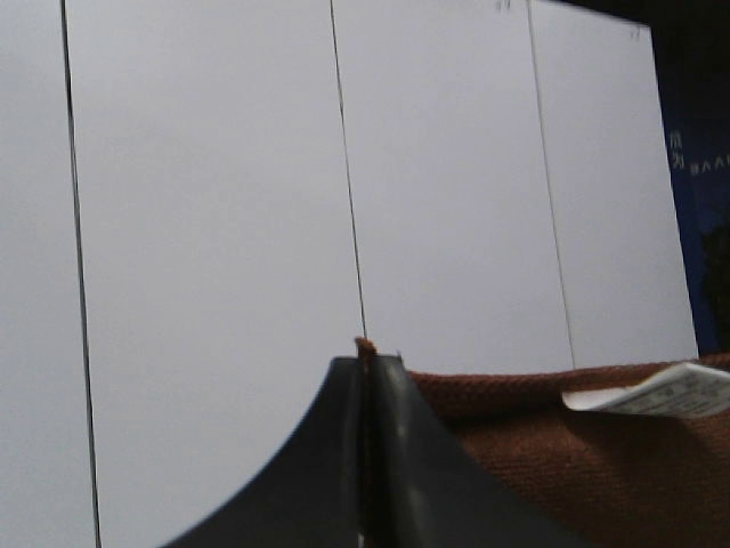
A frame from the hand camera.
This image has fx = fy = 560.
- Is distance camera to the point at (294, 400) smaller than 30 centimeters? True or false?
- false
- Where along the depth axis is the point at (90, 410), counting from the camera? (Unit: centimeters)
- 52.6 centimeters
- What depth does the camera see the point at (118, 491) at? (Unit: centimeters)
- 52.9 centimeters
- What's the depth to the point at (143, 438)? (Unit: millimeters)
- 543 millimeters
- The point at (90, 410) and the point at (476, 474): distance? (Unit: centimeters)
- 53.7 centimeters
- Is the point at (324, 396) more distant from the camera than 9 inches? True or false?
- false
